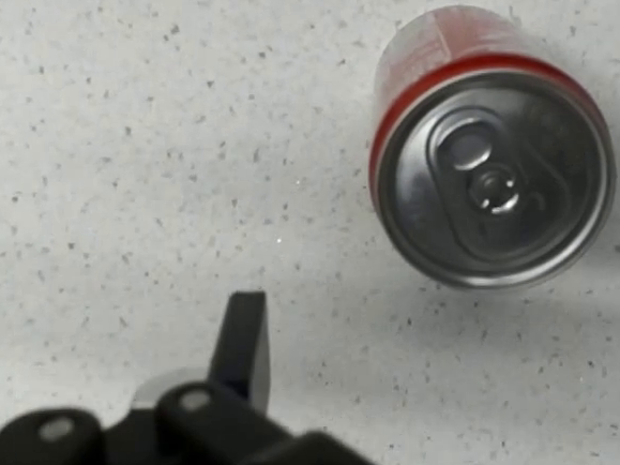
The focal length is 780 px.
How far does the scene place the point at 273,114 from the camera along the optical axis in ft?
0.919

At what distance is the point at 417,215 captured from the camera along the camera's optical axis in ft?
0.579

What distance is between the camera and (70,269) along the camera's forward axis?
0.312 meters

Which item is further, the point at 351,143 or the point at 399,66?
the point at 351,143

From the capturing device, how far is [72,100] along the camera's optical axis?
0.285m

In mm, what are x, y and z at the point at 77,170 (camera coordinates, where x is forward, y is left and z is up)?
(295, 87, 23)

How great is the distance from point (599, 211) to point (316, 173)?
131 mm

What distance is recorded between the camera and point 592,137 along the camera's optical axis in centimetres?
16.7

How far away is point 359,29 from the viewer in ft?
0.873

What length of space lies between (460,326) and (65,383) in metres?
0.166

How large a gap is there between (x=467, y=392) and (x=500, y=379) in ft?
0.047

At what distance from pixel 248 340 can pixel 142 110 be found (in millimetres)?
167

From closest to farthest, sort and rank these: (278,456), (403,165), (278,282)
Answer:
(278,456), (403,165), (278,282)

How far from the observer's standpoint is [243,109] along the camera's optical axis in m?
0.280

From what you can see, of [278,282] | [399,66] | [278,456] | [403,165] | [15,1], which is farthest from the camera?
[278,282]

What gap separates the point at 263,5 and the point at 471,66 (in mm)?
118

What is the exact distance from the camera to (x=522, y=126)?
168 millimetres

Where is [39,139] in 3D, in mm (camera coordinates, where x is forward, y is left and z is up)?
(292, 100, 34)

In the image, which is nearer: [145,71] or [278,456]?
[278,456]

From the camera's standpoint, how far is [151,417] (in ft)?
0.382

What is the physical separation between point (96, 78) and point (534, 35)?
0.153m

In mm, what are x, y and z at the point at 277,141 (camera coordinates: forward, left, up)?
(284, 12, 33)
